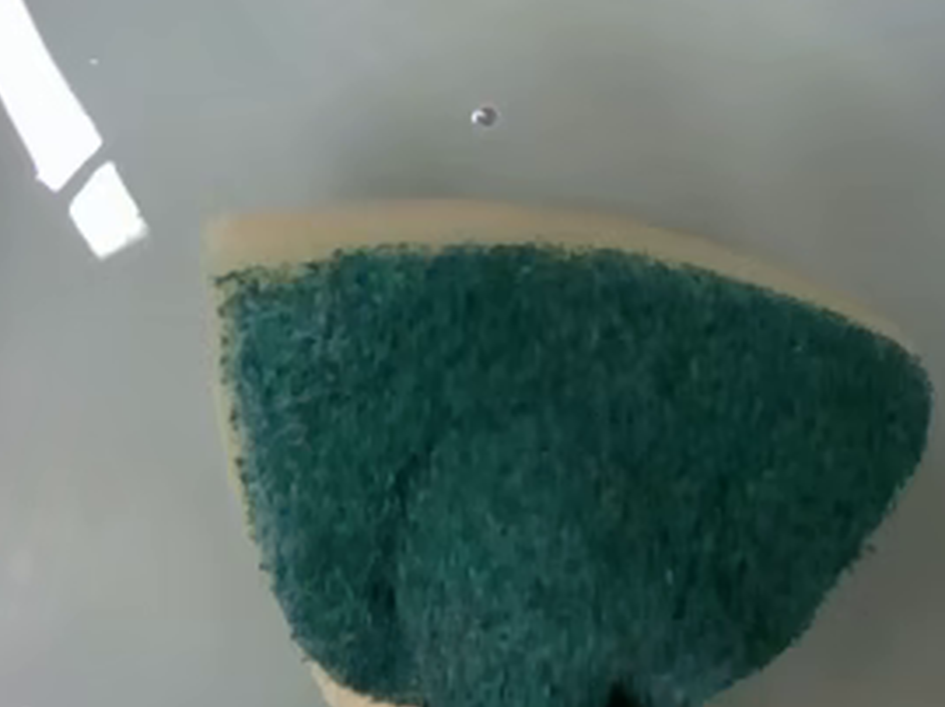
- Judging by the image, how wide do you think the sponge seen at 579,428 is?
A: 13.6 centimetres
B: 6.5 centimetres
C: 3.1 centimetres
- B
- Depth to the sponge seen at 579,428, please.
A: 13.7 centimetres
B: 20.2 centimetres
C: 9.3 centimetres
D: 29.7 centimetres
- C
